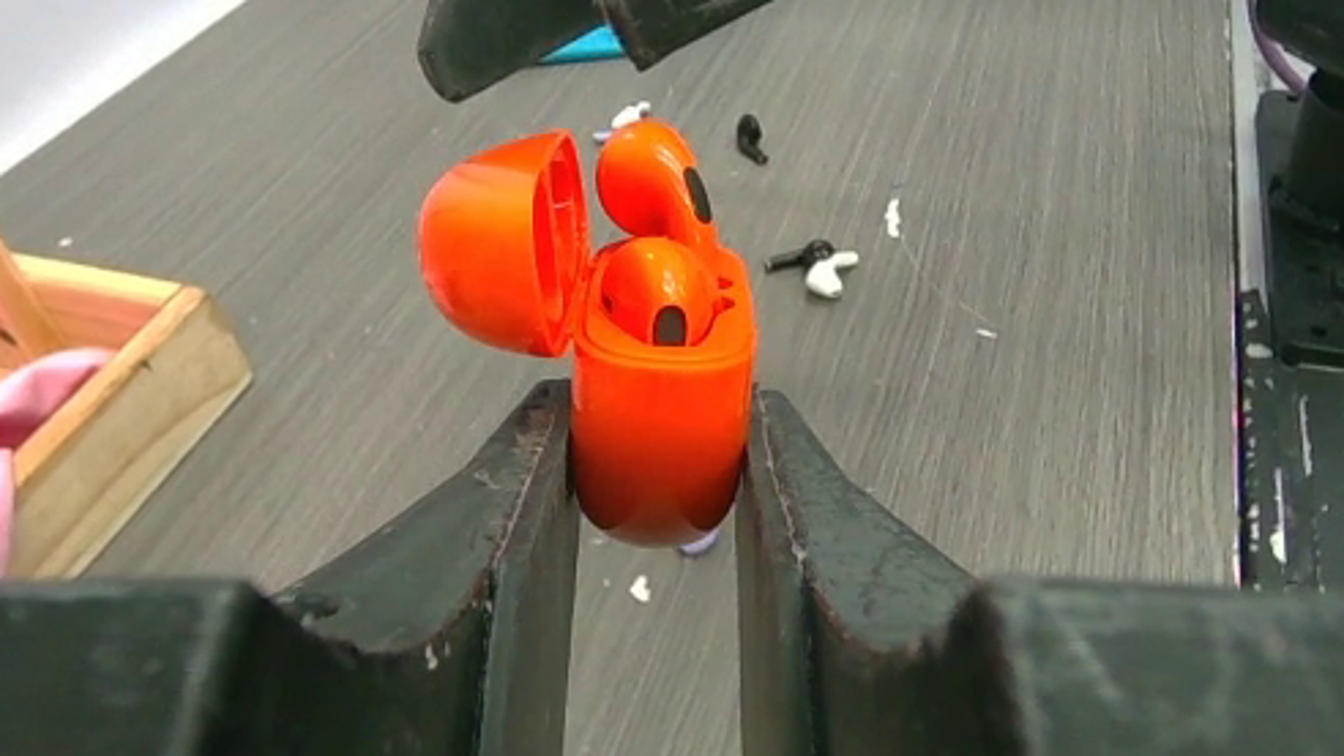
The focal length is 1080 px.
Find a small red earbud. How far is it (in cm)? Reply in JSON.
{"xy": [659, 293], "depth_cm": 11.6}
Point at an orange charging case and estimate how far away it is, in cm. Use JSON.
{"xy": [509, 268], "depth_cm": 11.2}
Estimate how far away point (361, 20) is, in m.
0.785
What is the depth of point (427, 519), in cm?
9.5
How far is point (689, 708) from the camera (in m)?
0.337
